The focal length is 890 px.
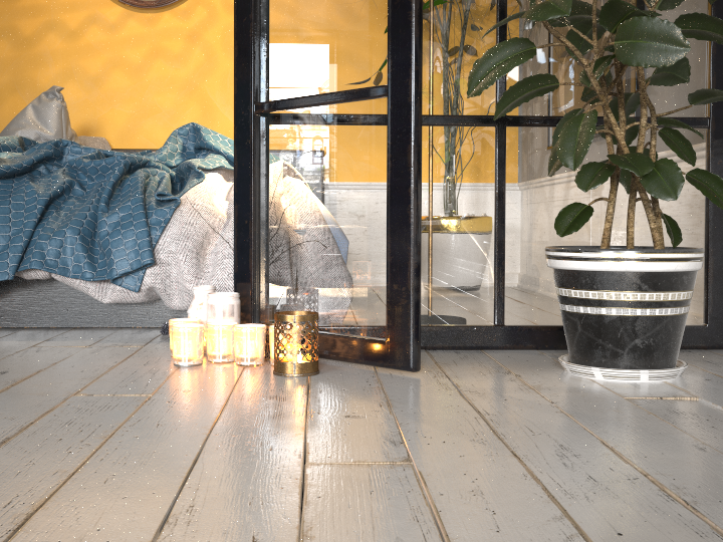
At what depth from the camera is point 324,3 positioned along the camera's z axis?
220 cm

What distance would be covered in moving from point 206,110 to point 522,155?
116 inches

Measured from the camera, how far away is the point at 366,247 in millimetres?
2128

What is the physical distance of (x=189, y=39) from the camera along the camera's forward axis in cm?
501

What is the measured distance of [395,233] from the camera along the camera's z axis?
205 centimetres

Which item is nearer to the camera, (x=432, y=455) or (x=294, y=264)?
(x=432, y=455)

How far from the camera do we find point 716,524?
1031 mm

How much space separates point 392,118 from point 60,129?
2.57 meters

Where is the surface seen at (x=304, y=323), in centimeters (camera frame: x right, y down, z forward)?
(-15, 13, 228)

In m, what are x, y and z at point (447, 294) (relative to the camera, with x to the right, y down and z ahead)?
(0.24, 0.07, 2.48)

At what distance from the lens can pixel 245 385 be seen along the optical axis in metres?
1.90

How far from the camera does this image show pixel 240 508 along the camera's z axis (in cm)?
108

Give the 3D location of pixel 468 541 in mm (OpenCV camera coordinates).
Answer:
(116, 293, 971)

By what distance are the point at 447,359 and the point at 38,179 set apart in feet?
5.18

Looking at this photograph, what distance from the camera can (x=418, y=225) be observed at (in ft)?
6.63

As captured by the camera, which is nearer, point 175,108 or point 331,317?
point 331,317

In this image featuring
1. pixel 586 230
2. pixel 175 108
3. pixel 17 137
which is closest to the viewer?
pixel 586 230

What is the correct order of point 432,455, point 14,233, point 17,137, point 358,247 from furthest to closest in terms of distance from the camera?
1. point 17,137
2. point 14,233
3. point 358,247
4. point 432,455

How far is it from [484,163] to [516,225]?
7.7 inches

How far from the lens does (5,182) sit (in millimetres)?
2945

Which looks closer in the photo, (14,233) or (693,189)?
(693,189)

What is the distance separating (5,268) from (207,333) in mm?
905

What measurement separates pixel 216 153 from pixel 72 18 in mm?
2273
